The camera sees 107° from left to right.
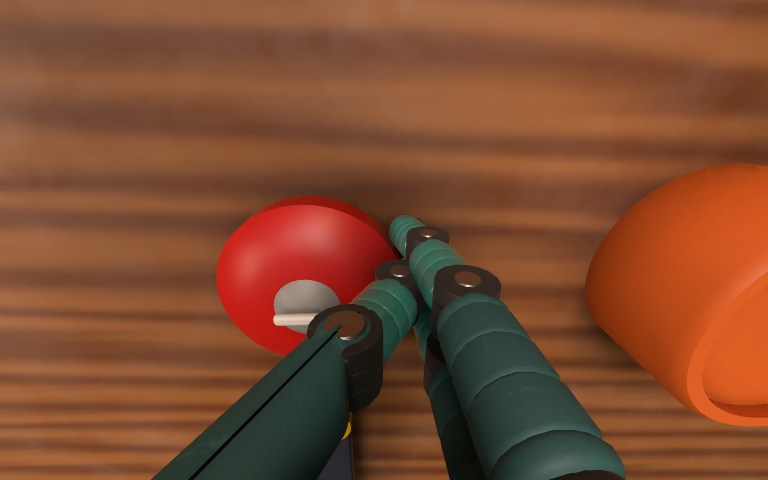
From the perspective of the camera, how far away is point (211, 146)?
0.404ft

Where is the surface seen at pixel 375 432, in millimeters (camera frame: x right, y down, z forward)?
(-6, 139, 207)

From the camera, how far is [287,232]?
0.11m

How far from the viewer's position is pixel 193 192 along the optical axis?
13.1 centimetres

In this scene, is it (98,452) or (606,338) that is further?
(98,452)

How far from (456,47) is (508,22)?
0.02 metres

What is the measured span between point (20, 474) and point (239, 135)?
1.028ft

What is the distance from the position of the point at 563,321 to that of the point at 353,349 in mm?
155

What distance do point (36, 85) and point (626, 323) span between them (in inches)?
10.63

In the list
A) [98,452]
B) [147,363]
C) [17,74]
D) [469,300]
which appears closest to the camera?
[469,300]

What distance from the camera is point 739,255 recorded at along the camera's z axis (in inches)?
3.91

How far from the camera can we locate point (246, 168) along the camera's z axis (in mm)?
127

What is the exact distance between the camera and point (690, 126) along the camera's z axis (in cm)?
12.7

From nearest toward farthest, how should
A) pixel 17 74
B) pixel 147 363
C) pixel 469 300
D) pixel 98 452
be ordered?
pixel 469 300 < pixel 17 74 < pixel 147 363 < pixel 98 452

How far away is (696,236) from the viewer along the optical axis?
0.11m

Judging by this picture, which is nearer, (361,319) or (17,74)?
(361,319)

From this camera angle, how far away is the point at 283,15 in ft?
0.35

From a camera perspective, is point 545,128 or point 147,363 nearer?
point 545,128

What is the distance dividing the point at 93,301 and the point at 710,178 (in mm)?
307

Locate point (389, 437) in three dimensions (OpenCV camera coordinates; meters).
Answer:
(0.004, 0.145, 0.210)

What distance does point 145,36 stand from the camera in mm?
107

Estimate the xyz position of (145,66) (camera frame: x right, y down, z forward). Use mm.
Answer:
(-92, -67, 110)

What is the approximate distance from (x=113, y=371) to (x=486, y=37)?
0.871ft
